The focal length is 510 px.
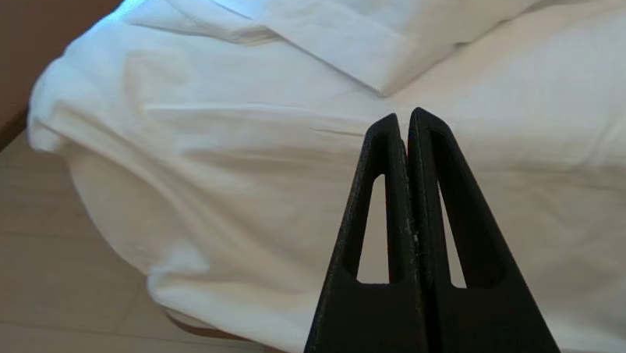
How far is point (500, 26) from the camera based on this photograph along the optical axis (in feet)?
1.421

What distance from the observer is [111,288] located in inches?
39.53

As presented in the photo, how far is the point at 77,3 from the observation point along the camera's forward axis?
1.622 m

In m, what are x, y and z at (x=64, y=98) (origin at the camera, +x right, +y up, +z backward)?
(-0.222, 0.071, -0.476)

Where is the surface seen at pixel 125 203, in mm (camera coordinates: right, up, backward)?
(-189, -26, -538)

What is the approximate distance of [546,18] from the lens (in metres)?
0.441

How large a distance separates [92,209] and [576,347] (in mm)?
514

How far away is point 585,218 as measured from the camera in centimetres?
40.2

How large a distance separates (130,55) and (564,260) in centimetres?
43.6

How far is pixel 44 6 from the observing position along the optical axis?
149.2 centimetres

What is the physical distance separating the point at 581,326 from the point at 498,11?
30.7 centimetres

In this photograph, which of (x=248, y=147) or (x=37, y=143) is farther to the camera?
(x=37, y=143)

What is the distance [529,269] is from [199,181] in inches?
12.18

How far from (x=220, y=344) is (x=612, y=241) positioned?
66.8 cm

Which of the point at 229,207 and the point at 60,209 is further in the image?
the point at 60,209

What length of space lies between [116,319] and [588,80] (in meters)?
0.868

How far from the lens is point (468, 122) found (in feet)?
1.275

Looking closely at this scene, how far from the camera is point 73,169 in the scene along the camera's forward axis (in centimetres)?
53.8

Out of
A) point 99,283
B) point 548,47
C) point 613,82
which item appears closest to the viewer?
point 613,82

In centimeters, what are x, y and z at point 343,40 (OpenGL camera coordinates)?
(2.6, 11.3, -41.7)

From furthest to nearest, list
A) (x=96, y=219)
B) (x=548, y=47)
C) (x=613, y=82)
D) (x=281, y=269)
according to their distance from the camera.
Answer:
1. (x=96, y=219)
2. (x=281, y=269)
3. (x=548, y=47)
4. (x=613, y=82)

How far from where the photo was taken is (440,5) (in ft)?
1.283

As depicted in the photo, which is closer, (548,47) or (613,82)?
(613,82)
